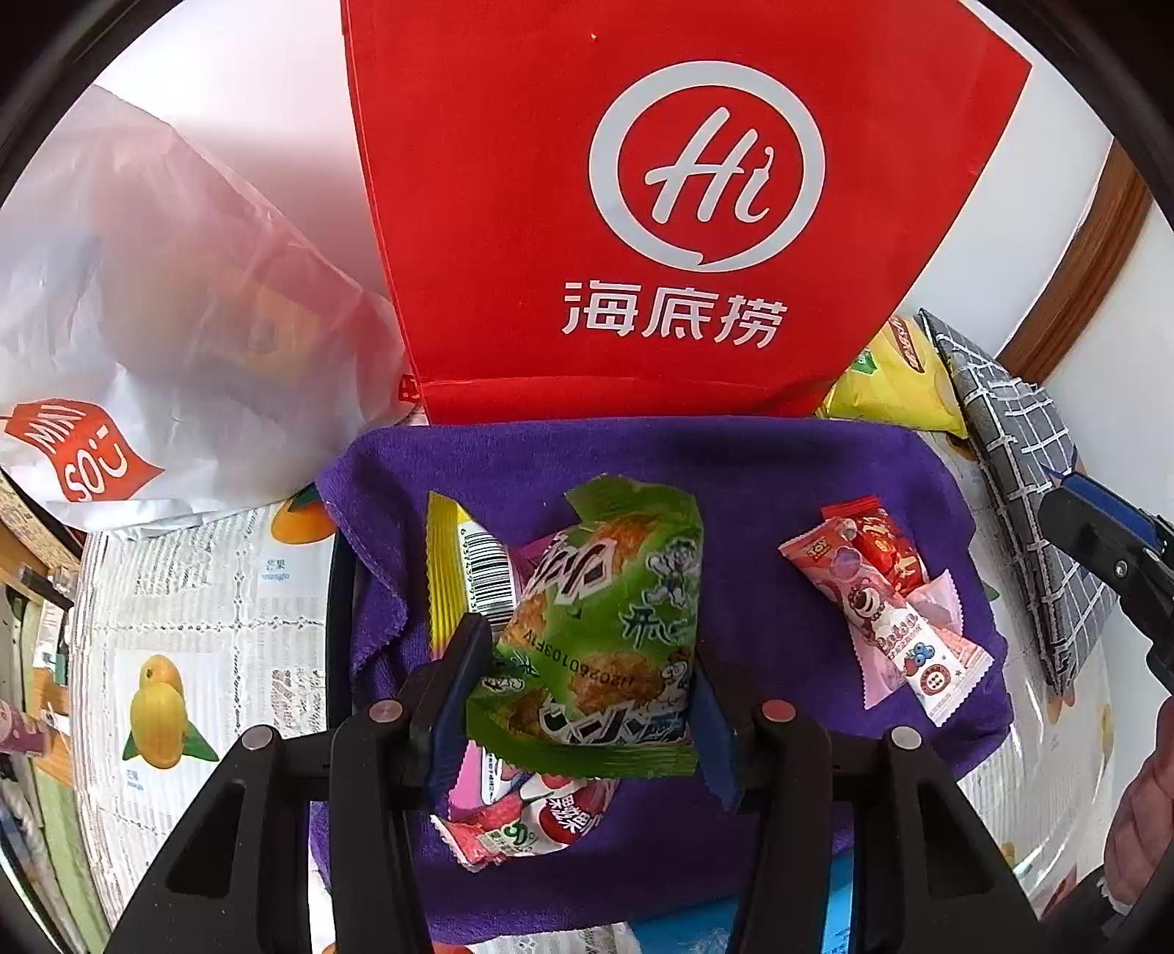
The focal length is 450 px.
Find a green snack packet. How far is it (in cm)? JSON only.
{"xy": [585, 693], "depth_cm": 9.0}
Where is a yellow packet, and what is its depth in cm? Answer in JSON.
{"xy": [899, 382], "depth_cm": 24.6}
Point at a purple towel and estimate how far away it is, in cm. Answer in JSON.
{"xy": [666, 849], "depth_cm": 14.5}
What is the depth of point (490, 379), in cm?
19.3
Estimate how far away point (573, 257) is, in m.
0.142
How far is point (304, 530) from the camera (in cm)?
20.1
